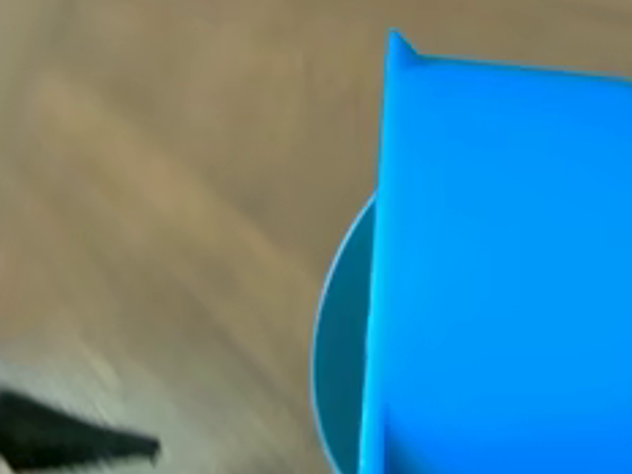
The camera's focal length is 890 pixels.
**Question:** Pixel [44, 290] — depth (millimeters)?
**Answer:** 832 millimeters.

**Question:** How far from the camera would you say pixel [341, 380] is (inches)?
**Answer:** 15.2 inches.

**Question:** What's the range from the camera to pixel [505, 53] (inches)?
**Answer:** 20.1 inches.

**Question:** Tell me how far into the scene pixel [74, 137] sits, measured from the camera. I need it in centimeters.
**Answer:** 89.7 centimeters.

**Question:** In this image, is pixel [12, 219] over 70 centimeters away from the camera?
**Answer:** Yes.

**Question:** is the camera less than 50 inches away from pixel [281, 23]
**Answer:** Yes.

